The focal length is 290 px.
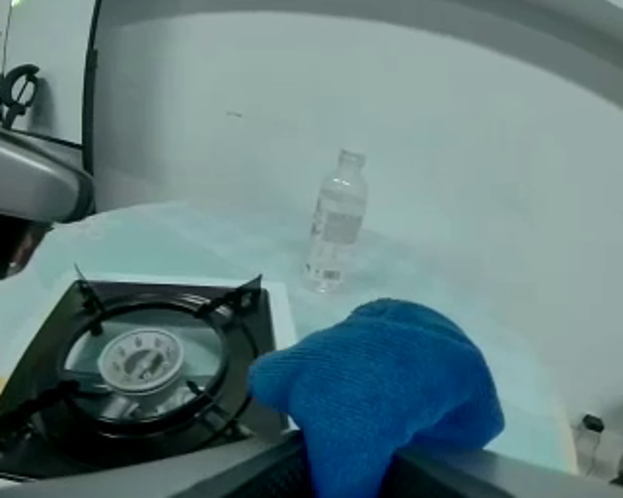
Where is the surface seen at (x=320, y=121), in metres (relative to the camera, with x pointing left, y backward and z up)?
(-0.020, -0.839, 0.375)

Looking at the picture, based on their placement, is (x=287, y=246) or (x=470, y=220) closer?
(x=287, y=246)

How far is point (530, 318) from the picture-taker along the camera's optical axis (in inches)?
28.01

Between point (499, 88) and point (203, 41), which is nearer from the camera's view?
point (499, 88)

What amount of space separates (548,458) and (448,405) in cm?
34.2

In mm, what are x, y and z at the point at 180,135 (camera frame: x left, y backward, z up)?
(504, -1074, 436)

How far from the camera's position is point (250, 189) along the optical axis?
1008mm

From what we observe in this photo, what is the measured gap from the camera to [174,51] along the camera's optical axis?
0.98 m

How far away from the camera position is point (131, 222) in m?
0.62

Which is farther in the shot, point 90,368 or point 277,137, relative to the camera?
point 277,137

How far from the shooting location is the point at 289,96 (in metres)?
0.86

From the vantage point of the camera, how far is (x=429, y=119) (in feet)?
2.33

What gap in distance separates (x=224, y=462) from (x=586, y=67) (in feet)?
3.18

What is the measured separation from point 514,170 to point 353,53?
53.7 cm

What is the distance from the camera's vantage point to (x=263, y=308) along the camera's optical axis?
296mm

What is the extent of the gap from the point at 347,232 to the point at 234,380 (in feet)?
0.98

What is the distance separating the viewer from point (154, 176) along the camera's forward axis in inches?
46.99

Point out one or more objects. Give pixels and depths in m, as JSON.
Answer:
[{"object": "blue cloth", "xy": [380, 380], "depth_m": 0.079}]
